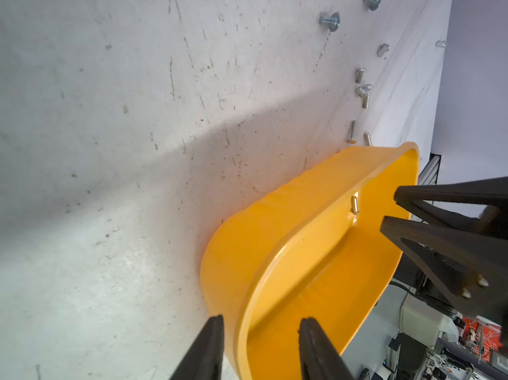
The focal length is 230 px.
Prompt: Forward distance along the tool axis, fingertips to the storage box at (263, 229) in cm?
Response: 5.3cm

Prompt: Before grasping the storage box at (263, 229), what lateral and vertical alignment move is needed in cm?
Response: left 0.1cm; up 1.1cm

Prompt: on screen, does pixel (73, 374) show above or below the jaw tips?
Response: below

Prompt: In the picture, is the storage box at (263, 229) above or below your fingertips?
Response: above

